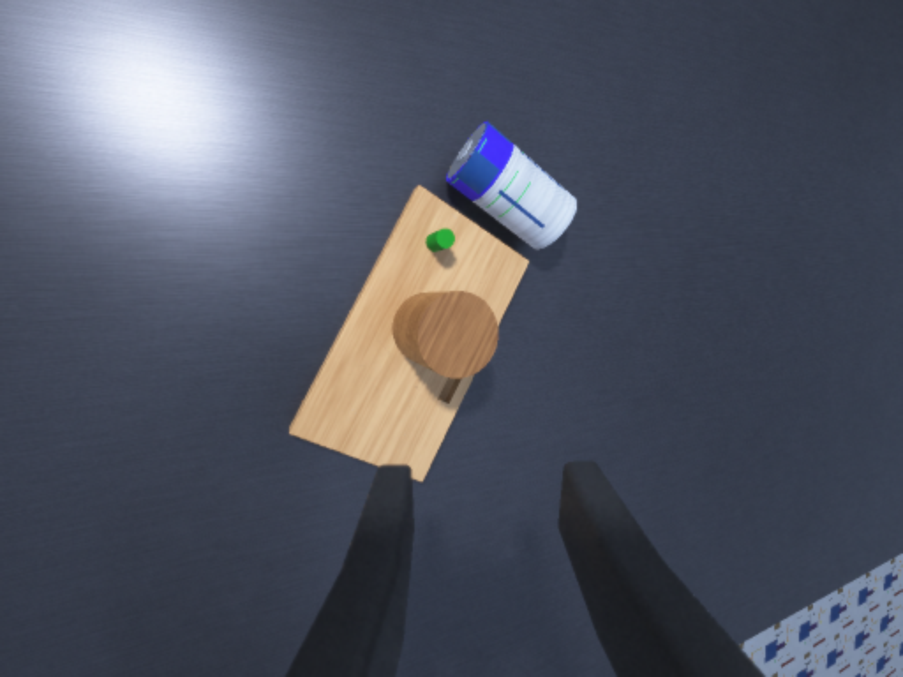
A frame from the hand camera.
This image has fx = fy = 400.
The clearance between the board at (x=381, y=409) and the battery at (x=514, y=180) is 0.7 centimetres.
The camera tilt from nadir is 23 degrees.
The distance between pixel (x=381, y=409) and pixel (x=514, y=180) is 12.8 centimetres.
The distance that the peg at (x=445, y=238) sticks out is 1.6 centimetres.
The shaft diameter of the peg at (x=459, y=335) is 3.6 centimetres.
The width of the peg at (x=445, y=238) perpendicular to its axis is 0.9 centimetres.
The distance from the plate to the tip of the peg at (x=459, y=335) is 4.2 centimetres.
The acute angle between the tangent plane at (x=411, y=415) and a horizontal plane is 0 degrees.
